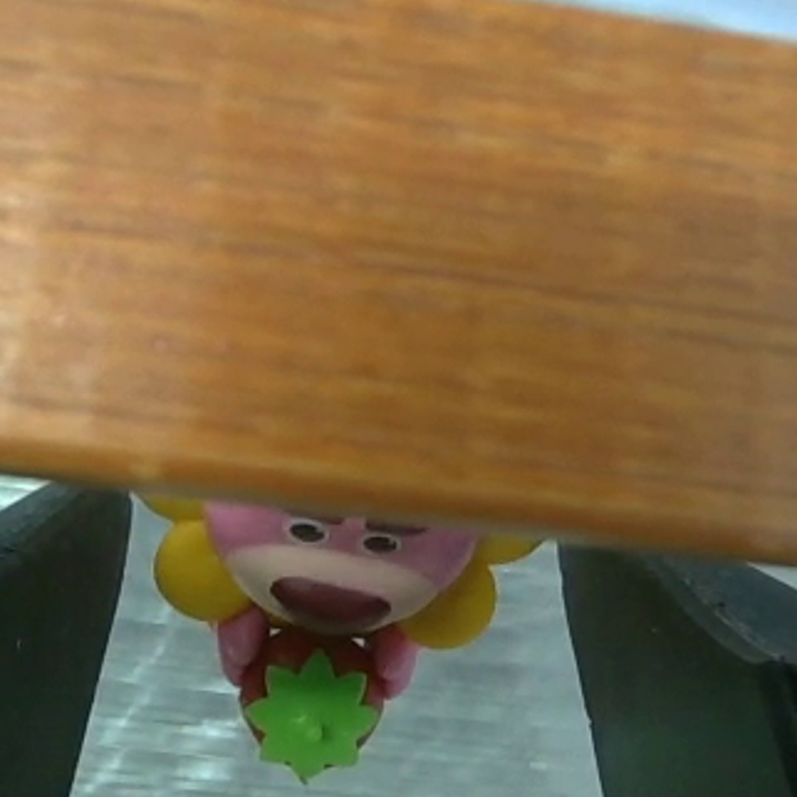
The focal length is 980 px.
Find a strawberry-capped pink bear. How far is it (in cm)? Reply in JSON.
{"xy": [248, 568], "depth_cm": 12.1}
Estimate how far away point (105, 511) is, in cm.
14.1
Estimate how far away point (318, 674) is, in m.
0.135
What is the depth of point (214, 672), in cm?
30.3
